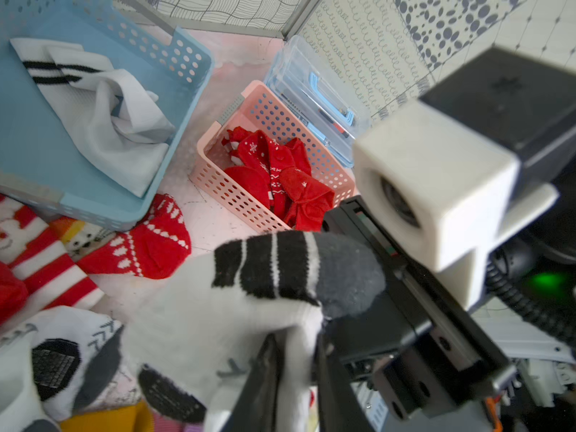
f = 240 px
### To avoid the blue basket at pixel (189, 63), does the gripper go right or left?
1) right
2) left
1

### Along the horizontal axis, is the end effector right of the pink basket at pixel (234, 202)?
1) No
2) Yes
2

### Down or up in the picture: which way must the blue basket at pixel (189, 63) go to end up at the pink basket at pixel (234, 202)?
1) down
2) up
1

